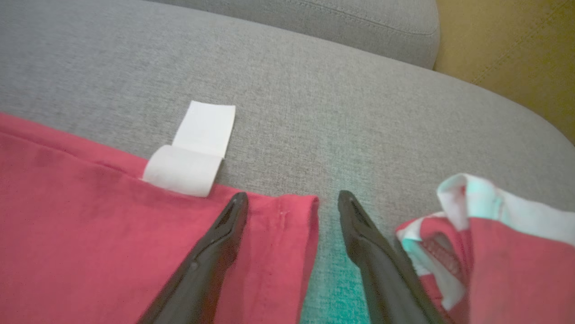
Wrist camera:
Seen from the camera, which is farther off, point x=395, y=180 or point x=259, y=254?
Point x=395, y=180.
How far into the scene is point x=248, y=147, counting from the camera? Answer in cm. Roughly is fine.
12 cm.
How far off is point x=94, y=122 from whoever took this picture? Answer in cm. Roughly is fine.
11 cm.
